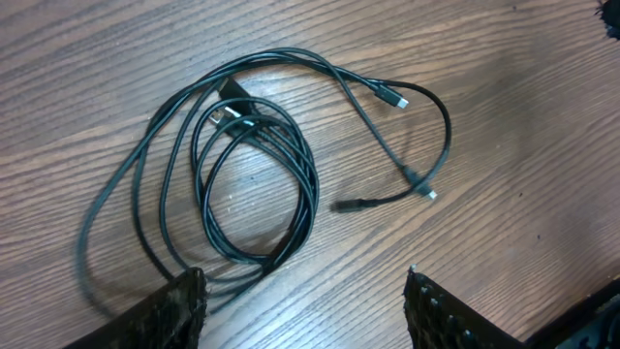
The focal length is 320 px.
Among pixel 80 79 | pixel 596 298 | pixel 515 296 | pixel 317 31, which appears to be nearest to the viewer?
pixel 80 79

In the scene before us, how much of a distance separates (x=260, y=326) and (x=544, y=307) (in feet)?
1.112

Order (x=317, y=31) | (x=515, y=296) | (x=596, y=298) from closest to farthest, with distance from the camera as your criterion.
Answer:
(x=317, y=31), (x=515, y=296), (x=596, y=298)

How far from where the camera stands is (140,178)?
243 millimetres

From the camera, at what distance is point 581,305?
38.8cm

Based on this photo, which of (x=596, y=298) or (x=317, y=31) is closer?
(x=317, y=31)

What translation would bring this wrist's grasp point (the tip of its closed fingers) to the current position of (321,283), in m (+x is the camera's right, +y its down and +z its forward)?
(0.010, 0.066, 0.195)

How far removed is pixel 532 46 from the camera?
351 millimetres

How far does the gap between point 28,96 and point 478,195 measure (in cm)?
40.5

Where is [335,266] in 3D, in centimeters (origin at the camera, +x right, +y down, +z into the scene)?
(2.3, 8.5, 29.3)

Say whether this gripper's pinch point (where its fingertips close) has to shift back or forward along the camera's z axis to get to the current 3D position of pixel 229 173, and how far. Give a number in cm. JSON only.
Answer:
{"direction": "forward", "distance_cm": 16.8}

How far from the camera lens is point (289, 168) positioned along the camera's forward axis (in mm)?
273

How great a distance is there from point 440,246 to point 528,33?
0.258m

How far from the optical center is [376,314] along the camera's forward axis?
0.308 m

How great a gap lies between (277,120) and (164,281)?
0.159 m

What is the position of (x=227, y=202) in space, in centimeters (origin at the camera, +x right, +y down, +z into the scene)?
(-7.0, 2.3, 26.3)

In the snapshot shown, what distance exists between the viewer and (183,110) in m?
0.251

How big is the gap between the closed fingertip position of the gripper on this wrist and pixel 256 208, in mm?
181

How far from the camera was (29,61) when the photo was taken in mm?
221

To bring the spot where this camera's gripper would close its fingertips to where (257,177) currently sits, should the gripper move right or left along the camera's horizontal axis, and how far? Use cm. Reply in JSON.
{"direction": "left", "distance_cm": 4.5}

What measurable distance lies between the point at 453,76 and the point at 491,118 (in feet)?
0.214

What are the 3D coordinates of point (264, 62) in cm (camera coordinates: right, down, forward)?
(-3.9, -9.5, 26.7)

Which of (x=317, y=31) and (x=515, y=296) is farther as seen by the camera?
(x=515, y=296)

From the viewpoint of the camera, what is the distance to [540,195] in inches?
14.27

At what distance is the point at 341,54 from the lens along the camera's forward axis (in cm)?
28.7

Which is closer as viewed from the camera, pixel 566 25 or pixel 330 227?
pixel 330 227

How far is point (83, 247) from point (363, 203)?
0.231m
